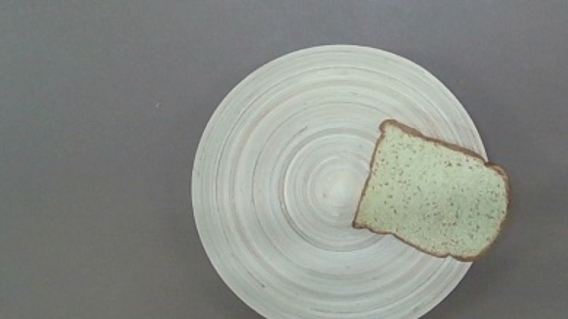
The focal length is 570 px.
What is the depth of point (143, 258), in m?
0.614
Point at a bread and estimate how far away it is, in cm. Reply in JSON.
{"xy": [431, 194], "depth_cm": 55.4}
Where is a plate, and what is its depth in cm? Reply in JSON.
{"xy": [286, 146], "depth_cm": 58.8}
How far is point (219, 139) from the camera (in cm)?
56.8
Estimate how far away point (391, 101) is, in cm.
56.9
